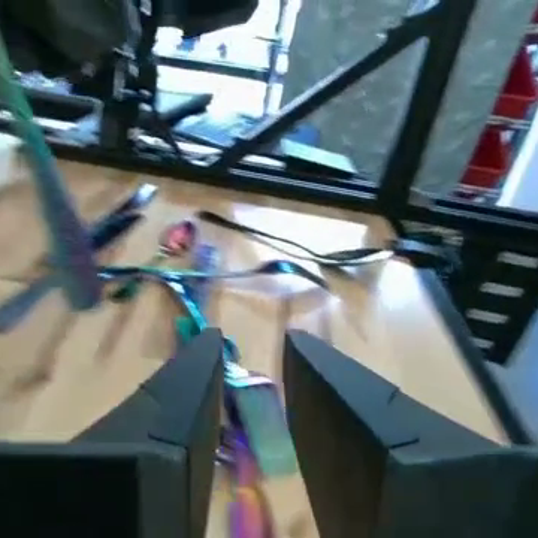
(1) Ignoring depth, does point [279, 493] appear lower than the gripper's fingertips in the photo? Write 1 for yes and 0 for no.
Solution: 1
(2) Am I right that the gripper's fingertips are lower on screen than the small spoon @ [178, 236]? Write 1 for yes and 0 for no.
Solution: 1
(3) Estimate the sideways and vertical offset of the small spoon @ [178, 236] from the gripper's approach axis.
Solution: left 0.035m, then down 0.065m
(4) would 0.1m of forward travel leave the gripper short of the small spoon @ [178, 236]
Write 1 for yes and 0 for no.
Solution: 1
